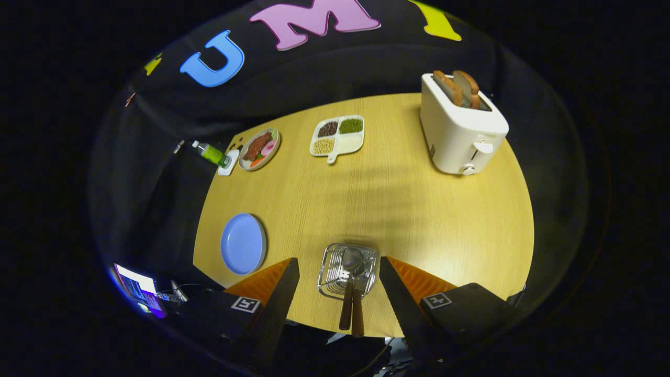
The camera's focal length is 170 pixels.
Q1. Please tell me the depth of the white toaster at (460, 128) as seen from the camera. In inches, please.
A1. I'd say 6.9 in.

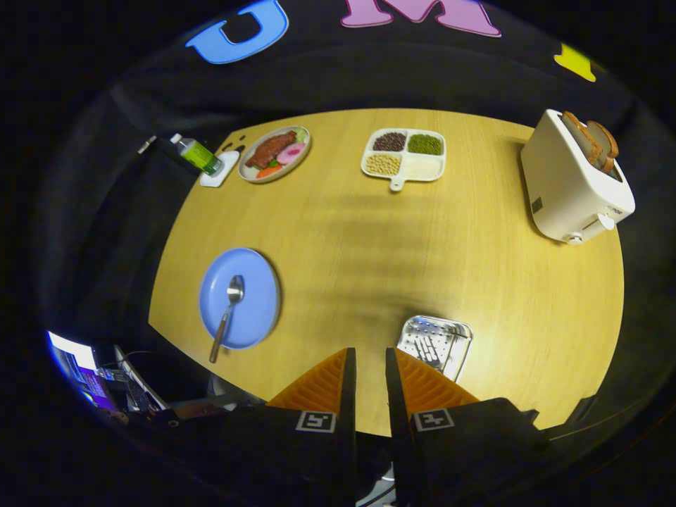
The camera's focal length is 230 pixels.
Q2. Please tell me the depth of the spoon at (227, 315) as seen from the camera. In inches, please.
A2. I'd say 15.5 in.

